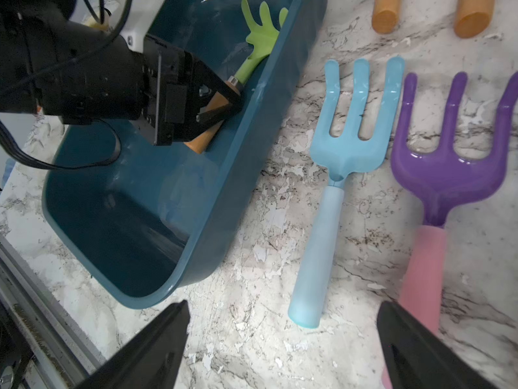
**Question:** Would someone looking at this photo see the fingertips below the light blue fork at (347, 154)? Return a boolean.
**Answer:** True.

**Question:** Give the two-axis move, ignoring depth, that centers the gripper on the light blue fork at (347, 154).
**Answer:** 6.0 centimeters right, 3.1 centimeters up.

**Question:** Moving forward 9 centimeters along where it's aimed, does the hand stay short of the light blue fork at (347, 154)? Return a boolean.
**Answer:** True

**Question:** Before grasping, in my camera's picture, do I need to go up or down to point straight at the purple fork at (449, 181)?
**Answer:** Up.

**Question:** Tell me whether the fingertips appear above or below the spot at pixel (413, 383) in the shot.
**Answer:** Above.

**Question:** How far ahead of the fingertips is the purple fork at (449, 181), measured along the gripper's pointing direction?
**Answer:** 7.9 centimeters.

